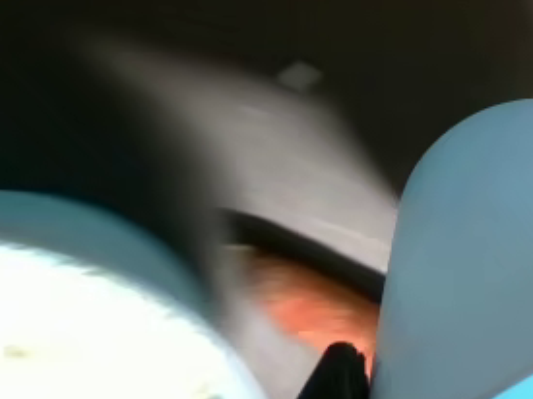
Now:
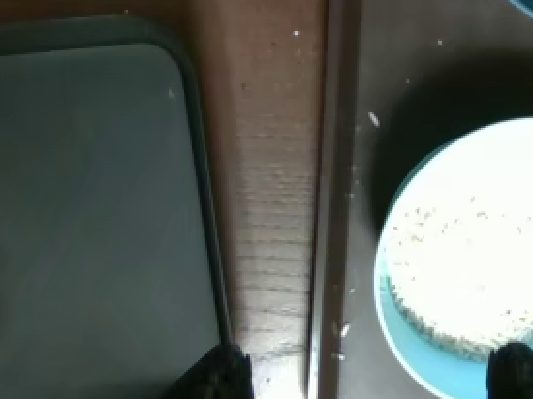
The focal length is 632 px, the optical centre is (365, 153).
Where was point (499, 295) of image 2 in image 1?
out of view
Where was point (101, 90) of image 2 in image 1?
out of view
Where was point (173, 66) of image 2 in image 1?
out of view
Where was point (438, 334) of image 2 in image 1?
out of view
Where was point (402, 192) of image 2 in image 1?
out of view
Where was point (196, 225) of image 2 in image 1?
out of view
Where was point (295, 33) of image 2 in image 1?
out of view
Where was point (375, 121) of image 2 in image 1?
out of view
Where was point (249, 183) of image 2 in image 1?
out of view
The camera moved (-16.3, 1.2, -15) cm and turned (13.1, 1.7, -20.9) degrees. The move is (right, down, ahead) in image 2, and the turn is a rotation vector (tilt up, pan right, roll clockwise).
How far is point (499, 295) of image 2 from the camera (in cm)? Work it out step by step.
In image 1: out of view, so can't triangulate
Depth ≈ 28.2 cm
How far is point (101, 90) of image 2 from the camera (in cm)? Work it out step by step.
In image 1: out of view, so can't triangulate
Depth ≈ 25.1 cm
